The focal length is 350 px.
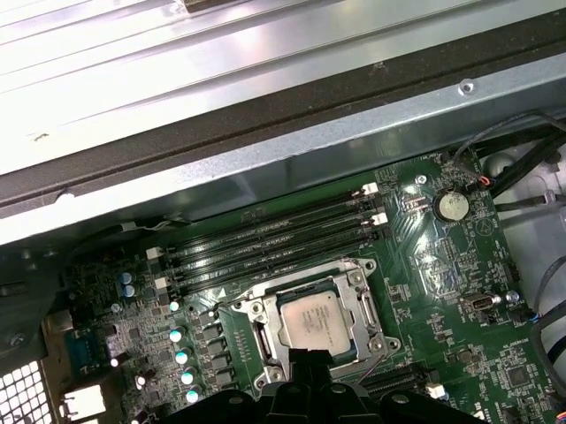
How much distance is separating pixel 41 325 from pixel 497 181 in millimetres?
319

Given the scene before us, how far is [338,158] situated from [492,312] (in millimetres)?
155

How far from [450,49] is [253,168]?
6.3 centimetres

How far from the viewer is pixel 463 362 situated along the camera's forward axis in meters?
0.234

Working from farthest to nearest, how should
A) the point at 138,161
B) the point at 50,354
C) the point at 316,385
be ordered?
the point at 50,354, the point at 316,385, the point at 138,161

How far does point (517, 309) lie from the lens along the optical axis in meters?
0.236

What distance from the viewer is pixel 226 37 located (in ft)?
0.907

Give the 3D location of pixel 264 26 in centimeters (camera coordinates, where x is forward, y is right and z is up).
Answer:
(27.7, -1.5, 15.2)

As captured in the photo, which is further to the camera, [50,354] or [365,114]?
[50,354]

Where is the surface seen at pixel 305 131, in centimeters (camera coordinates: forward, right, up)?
(9.6, 0.6, 2.4)

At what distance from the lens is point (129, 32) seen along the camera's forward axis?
0.277 metres

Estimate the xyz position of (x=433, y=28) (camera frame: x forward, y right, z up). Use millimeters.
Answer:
(271, 118, 148)

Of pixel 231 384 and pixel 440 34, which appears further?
pixel 440 34

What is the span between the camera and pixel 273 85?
0.272 metres

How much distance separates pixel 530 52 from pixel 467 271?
17.5 cm

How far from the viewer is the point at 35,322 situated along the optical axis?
0.188 m

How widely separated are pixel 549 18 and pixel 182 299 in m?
0.232

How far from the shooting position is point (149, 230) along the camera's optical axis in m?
0.234

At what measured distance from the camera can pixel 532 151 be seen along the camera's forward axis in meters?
0.250

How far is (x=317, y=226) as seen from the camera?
24.1cm

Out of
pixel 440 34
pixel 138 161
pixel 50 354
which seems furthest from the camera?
pixel 440 34

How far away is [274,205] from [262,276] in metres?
0.050

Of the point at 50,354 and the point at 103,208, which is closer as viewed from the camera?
the point at 103,208
